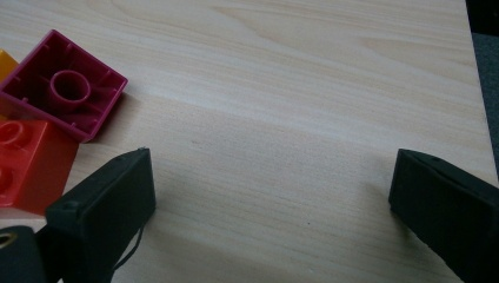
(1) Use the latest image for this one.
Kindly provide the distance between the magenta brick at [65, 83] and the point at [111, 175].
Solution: approx 63 mm
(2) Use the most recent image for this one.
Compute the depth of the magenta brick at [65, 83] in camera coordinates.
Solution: It's roughly 103 mm from the lens.
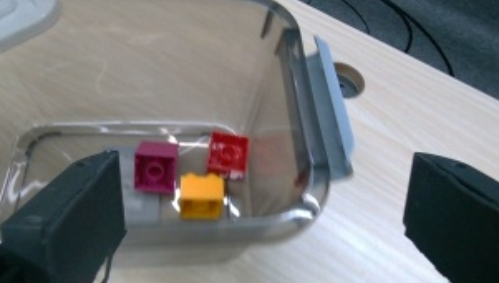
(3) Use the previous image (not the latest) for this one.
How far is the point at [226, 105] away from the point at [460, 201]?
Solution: My estimate is 91 mm.
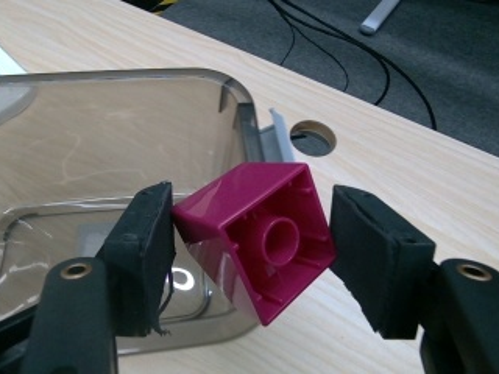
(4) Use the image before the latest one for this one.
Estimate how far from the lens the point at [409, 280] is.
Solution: It's 284 mm away.
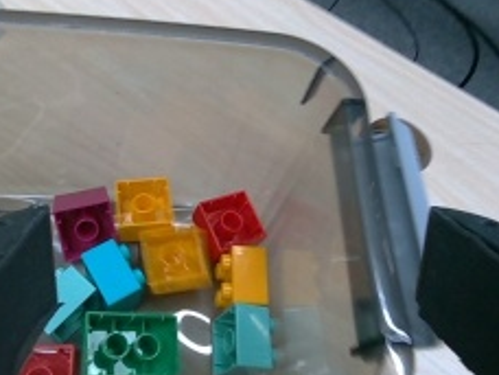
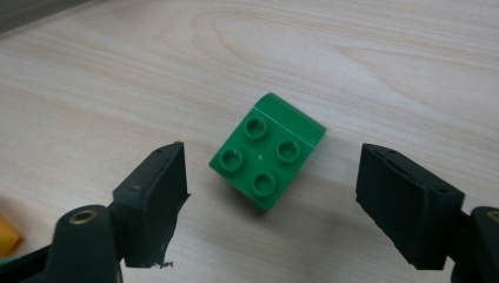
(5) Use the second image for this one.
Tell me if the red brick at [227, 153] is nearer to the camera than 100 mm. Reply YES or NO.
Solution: NO
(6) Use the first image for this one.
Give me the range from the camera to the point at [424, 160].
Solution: The point at [424, 160] sits about 72 mm away.
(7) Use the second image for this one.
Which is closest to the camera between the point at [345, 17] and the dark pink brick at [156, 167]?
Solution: That would be the dark pink brick at [156, 167].
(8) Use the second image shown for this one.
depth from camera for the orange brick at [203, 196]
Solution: About 258 mm.
